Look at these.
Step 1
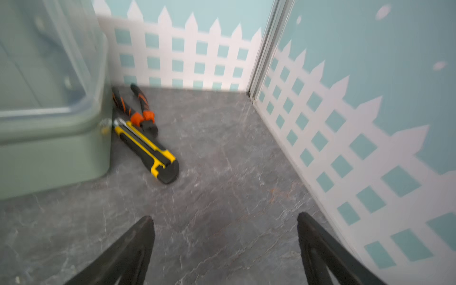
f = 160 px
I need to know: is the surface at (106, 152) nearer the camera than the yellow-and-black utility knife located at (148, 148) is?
Yes
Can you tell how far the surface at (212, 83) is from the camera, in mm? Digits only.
502
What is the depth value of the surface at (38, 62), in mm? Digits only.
132
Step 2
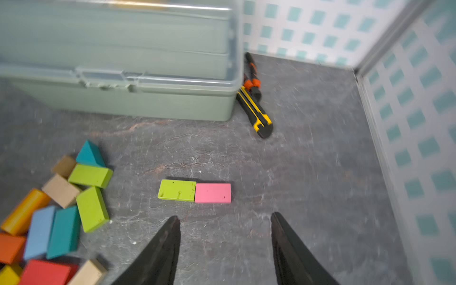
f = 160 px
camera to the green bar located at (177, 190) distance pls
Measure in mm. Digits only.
273
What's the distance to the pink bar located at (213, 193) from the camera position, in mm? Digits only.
271
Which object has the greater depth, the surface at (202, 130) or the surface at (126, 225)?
surface at (202, 130)
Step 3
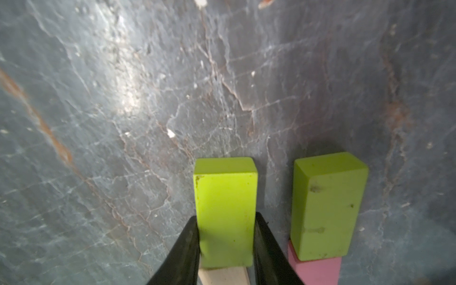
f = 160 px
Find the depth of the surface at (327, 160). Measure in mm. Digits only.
82
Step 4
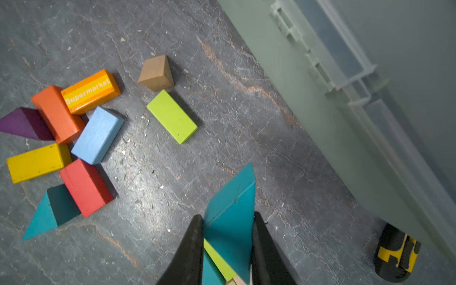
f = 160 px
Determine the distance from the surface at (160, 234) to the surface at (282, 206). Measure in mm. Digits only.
164
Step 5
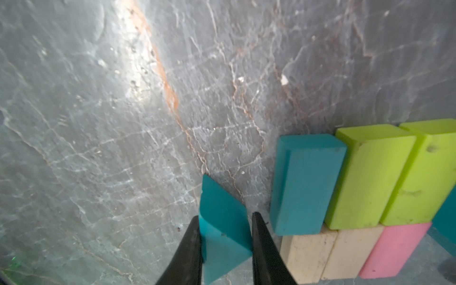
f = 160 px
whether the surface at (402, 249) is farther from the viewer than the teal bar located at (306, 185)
Yes
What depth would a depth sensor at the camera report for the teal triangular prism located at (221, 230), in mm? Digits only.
81
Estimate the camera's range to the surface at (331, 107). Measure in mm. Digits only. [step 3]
77
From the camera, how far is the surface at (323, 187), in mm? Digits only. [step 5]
87
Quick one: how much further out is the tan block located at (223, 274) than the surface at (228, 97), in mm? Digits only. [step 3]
26
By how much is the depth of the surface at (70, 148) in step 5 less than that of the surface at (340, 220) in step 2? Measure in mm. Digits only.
178
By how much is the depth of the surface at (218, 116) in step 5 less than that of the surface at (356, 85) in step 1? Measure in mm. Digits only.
180
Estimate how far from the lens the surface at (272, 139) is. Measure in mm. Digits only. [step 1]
369
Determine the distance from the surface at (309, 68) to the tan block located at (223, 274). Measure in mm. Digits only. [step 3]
119
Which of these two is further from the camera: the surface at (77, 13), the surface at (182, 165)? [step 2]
surface at (182, 165)
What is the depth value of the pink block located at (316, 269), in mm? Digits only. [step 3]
102
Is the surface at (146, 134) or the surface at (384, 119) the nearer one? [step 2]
surface at (146, 134)
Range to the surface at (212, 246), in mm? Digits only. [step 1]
196
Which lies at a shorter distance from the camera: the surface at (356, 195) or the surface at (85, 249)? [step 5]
surface at (356, 195)
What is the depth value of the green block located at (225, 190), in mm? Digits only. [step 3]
75
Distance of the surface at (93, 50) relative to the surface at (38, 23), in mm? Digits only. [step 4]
76
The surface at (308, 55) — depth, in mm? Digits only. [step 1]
349
